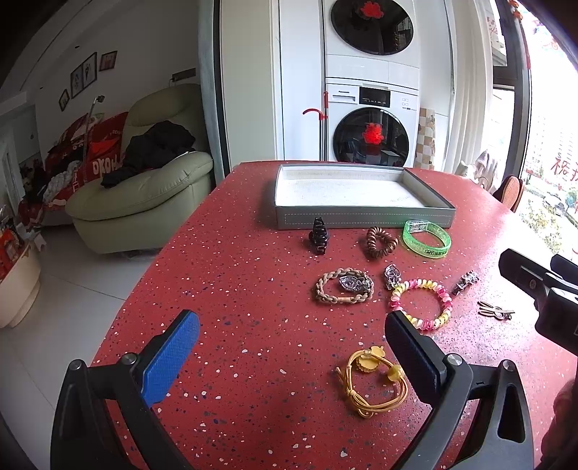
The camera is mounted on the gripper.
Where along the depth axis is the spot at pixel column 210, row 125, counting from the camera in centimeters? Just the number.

100.2

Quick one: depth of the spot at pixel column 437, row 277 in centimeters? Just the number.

22.0

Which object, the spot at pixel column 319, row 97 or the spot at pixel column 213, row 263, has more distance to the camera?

spot at pixel column 319, row 97

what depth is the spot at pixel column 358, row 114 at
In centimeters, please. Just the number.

110.8

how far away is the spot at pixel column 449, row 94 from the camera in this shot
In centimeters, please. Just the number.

100.9

